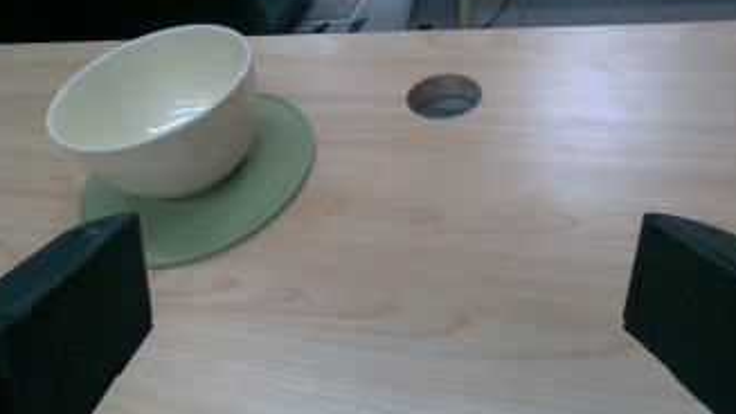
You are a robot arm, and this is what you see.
(1) How far off is the green coaster seen at x=196, y=226 from whoever took this picture? Tell me briefly.
Solution: Roughly 28.4 centimeters from the viewpoint.
(2) open gripper how much for the white bowl seen at x=151, y=113? Tell me briefly.
Solution: roughly 11.9 centimeters
(3) The white bowl seen at x=151, y=113 — depth? Answer in a sentence.
Solution: The depth is 34.0 centimeters.
(4) Estimate the true distance between the white bowl seen at x=151, y=113 and the green coaster seen at x=196, y=226. Answer in a sentence.
Solution: The distance is about 10.5 centimeters.
